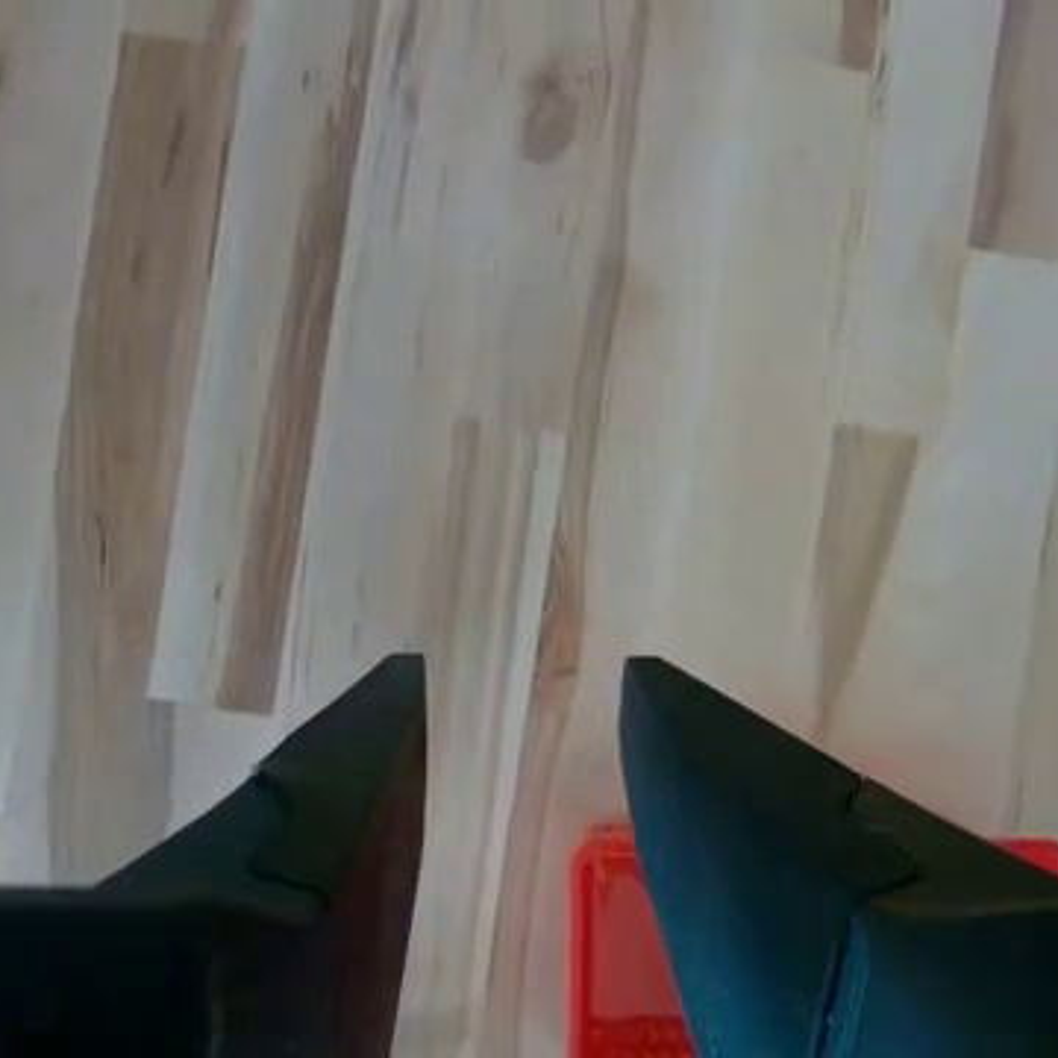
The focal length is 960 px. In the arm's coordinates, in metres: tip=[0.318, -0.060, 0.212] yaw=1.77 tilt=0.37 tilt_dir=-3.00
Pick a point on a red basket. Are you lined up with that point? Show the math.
Red basket: at (627, 1003)
Where the gripper would land: (470, 606)
Gap right in the image ≈ 0.055 m
Gap up in the image ≈ -0.143 m
Image right, in the arm's axes = (cos(yaw), sin(yaw)) = (cos(1.77), sin(1.77)) = (-0.198, 0.980)
Image up, in the arm's axes = (-sin(yaw), cos(yaw)) = (-0.980, -0.198)
Move = gap right × image right + gap up × image up = 0.055 × (-0.198, 0.980) + (-0.143) × (-0.980, -0.198) = (0.129, 0.082) m
Goal = tip + move = (0.318, -0.060) + (0.129, 0.082) = (0.447, 0.022) m
Length of the move = √(0.129² + 0.082²) = 0.153 m
Lined up (within 0.02 m)? 0.153 ≥ 0.02, so no
